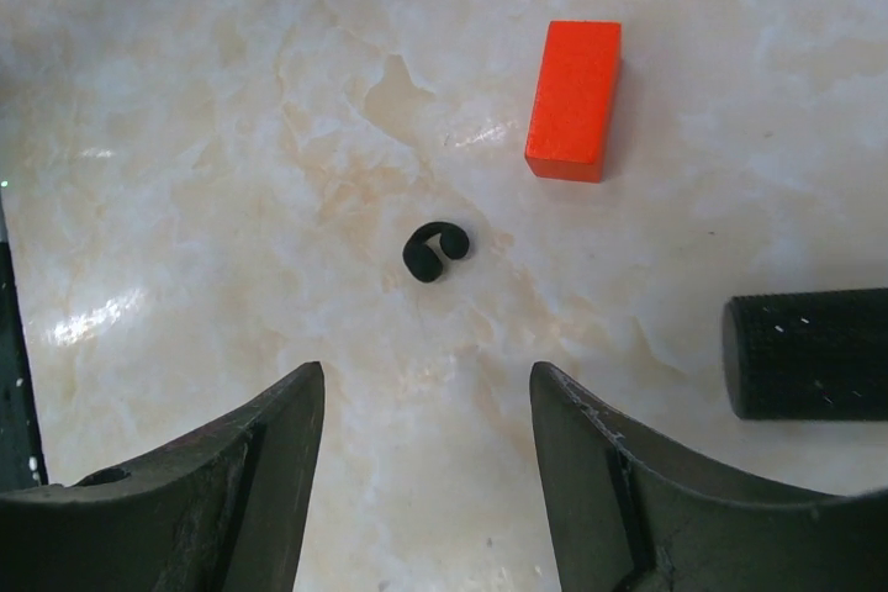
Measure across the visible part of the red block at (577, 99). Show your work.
True span ≈ 2.6 cm
Edge pixels: (537, 93), (611, 104)
Span in the image = √((611 − 537)² + (104 − 93)²) = 75 px
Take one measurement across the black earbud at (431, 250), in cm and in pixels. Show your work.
True span ≈ 2.6 cm
Edge pixels: (408, 269), (459, 228)
Span in the image = √((459 − 408)² + (269 − 228)²) = 65 px
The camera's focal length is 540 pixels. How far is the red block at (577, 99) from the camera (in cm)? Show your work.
Distance from the camera = focal length × true span ÷ span in the image = 540 × 2.6 ÷ 75 = 18.7 cm
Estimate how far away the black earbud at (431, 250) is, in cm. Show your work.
Distance from the camera = focal length × true span ÷ span in the image = 540 × 2.6 ÷ 65 = 21.6 cm
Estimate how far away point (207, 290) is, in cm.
25.6
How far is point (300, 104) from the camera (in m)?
0.247
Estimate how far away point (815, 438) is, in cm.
17.5
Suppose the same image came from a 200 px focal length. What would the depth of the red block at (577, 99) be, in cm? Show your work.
Distance from the camera = focal length × true span ÷ span in the image = 200 × 2.6 ÷ 75 = 6.9 cm
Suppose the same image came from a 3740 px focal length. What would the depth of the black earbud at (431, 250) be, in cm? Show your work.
Distance from the camera = focal length × true span ÷ span in the image = 3740 × 2.6 ÷ 65 = 149.6 cm
